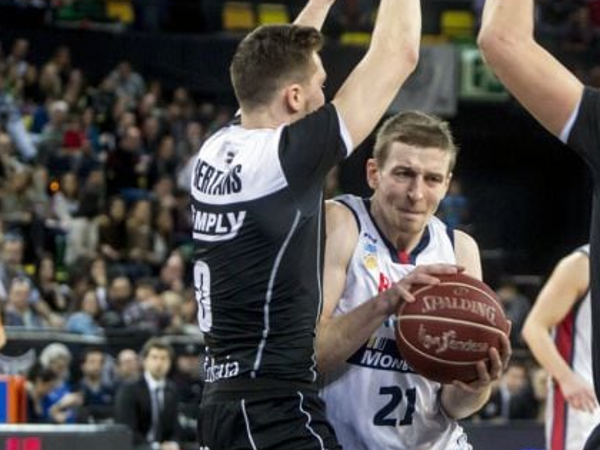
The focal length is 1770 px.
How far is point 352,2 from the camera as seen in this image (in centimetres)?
2455

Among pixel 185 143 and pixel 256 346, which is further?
pixel 185 143

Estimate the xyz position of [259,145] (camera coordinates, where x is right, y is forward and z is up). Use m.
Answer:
(-0.12, 5.38, 0.24)

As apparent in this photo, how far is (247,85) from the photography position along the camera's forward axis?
549 cm

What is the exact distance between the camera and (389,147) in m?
6.05

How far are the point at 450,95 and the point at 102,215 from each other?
6.19m

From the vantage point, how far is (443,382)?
18.3 feet

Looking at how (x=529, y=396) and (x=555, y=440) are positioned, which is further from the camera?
(x=529, y=396)

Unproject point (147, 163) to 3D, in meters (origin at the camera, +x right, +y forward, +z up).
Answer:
(-1.81, 21.14, 0.73)

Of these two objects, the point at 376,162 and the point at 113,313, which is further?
the point at 113,313

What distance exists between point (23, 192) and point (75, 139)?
228cm

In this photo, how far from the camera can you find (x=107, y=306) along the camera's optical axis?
16.7m

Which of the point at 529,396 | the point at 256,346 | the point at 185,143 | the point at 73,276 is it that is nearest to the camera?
the point at 256,346

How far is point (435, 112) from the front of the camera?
23630mm

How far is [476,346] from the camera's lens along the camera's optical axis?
18.0 ft

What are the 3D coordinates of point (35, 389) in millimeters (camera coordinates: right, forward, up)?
(-2098, 14059, -1301)

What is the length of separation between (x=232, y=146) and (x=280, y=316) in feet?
1.80

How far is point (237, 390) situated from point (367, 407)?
0.71 meters

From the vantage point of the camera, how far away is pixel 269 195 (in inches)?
210

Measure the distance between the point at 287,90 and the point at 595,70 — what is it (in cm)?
1882

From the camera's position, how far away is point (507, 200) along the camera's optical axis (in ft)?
87.1

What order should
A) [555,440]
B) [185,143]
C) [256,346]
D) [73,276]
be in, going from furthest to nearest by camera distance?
[185,143], [73,276], [555,440], [256,346]

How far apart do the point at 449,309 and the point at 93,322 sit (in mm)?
10950
